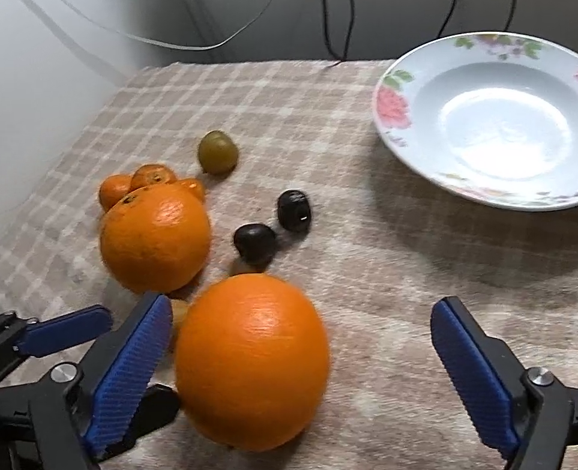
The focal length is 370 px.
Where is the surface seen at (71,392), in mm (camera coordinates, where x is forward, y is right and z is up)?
(66, -48, -36)

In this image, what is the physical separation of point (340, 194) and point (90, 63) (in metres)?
0.41

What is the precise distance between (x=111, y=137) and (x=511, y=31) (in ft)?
1.60

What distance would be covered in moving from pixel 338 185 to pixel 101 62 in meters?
0.41

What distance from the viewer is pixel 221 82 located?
1.219ft

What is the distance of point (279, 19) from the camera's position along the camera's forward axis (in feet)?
1.54

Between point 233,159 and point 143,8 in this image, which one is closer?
point 233,159

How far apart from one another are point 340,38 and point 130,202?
38.9 cm

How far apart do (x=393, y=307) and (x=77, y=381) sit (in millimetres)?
148

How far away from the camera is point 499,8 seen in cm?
31.1

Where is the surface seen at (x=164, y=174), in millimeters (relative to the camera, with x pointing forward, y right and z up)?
(267, -94, 44)

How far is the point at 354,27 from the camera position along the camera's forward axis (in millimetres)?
427

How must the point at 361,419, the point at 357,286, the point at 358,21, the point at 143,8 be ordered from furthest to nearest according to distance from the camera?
the point at 143,8, the point at 358,21, the point at 357,286, the point at 361,419

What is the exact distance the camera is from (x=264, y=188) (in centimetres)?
25.7

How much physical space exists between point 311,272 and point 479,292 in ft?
0.30

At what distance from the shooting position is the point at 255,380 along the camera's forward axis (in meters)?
0.12

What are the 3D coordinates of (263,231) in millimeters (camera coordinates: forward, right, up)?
(212, -15, 2)

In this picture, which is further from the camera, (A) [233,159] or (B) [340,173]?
(A) [233,159]

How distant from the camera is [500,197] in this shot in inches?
6.26

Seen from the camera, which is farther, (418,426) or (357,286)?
(357,286)

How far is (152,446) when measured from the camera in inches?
6.54

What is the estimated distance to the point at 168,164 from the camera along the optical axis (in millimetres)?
313

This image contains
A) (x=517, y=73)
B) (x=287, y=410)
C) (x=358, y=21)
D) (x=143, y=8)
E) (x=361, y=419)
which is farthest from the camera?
(x=143, y=8)
